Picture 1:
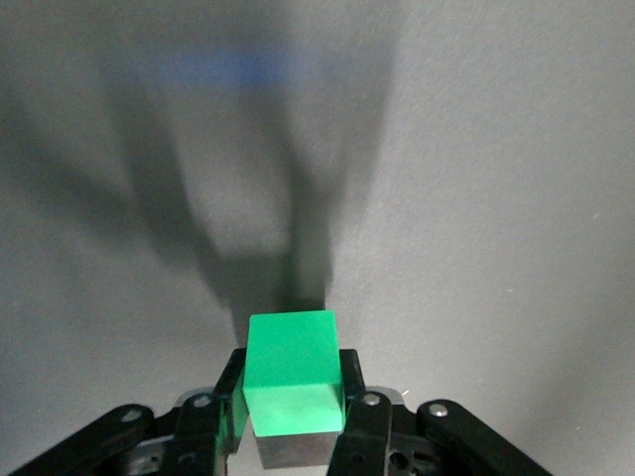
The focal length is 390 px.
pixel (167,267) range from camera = 15.6cm
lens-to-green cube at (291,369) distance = 13.4cm
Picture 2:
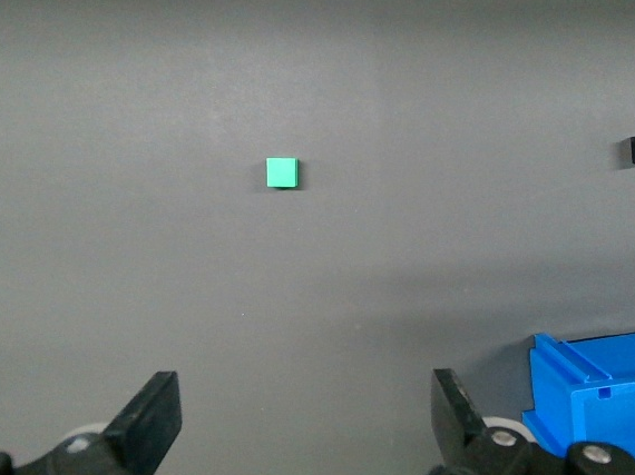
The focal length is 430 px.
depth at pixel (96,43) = 55.6cm
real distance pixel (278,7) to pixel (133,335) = 48.0cm
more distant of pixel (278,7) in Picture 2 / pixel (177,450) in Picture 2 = Pixel (177,450) in Picture 2
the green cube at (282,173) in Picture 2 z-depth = 54.6cm
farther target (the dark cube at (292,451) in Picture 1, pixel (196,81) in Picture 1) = The dark cube at (292,451) in Picture 1
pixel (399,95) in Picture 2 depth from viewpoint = 54.9cm
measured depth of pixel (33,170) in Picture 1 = 12.7cm
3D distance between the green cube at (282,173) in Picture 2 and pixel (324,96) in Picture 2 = 11.5cm
